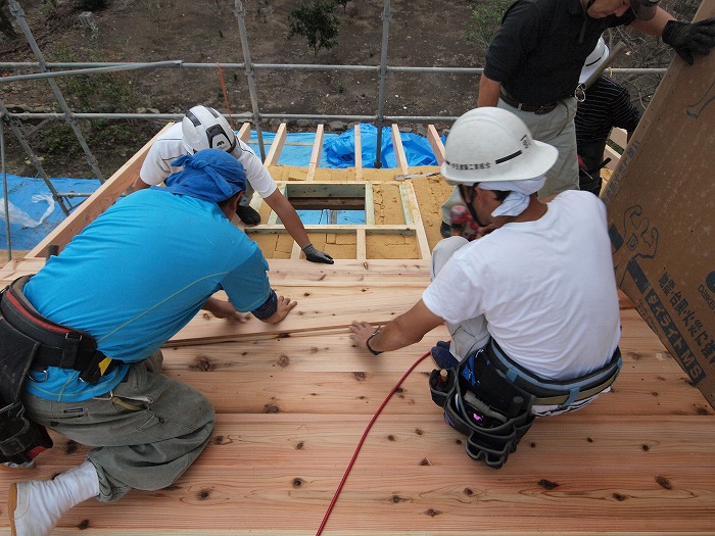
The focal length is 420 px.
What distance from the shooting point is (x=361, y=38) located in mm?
14828

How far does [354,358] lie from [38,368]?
1.41 meters

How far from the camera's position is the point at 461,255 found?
1.41 m

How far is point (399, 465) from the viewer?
6.08 ft

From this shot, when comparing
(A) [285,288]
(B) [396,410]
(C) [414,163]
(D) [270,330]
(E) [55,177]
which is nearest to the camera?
(B) [396,410]

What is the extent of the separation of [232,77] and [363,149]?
312 inches

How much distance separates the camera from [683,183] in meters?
2.42

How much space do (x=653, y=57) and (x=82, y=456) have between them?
10.0 m

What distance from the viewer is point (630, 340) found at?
2463mm

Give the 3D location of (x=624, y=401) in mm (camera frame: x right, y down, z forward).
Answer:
(1369, 686, 2143)

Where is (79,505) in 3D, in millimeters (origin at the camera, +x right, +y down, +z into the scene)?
(-1148, 982, 1725)

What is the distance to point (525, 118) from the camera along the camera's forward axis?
2844mm

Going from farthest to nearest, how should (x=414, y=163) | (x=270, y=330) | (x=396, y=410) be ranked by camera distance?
1. (x=414, y=163)
2. (x=270, y=330)
3. (x=396, y=410)

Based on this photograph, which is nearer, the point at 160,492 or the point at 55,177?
the point at 160,492

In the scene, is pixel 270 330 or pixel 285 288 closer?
pixel 270 330

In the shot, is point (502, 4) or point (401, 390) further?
point (502, 4)

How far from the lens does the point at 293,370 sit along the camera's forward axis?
7.41ft

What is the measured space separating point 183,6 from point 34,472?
19.1m

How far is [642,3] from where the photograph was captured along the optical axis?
7.68 feet

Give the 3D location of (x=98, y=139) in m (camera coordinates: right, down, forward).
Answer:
(-6.33, -3.15, 10.23)

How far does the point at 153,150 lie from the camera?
10.5 ft

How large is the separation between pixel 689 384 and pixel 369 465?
1787mm

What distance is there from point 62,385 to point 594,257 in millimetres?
1972
